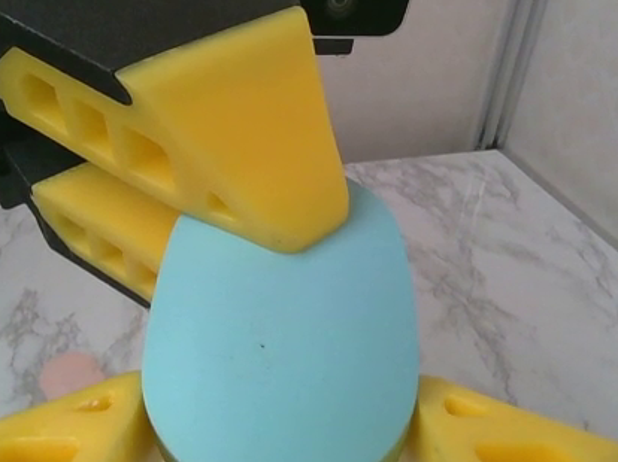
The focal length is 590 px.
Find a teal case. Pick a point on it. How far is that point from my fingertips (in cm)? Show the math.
Where the fingertips would meet: pixel (284, 397), depth ≈ 9.4 cm
Teal case: pixel (284, 355), depth ≈ 8.3 cm
Ahead = object depth − fingertip depth = 8.3 − 9.4 = -1.1 cm
Right of the fingertips ≈ 0.0 cm
Down from the fingertips ≈ -1.0 cm
Straight-line distance = √(ahead² + right² + down²) = √((-1.1)² + 0.0² + (-1.0)²) = 1.5 cm
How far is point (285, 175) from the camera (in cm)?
9.1
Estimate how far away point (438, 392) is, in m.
0.083
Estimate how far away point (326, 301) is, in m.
0.090
